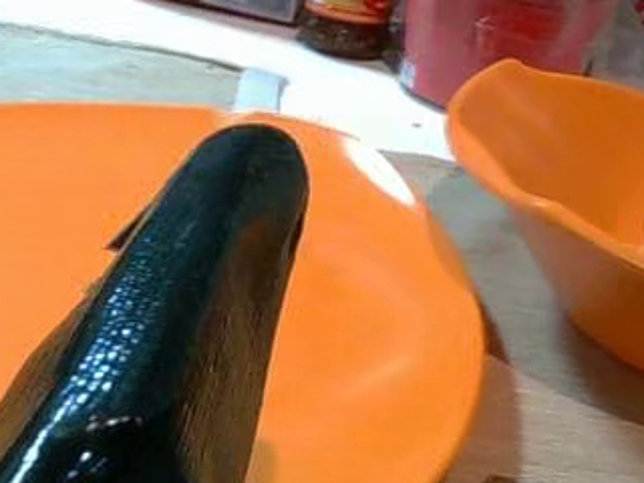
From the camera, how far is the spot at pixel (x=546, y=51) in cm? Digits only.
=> 43.1
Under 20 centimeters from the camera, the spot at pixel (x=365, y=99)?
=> No
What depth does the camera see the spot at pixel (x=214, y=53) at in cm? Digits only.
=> 49.1
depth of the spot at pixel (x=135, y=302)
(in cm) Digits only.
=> 6.7
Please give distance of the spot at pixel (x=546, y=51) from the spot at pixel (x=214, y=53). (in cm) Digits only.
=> 19.8
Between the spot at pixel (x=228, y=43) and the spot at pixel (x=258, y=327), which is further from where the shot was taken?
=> spot at pixel (x=228, y=43)
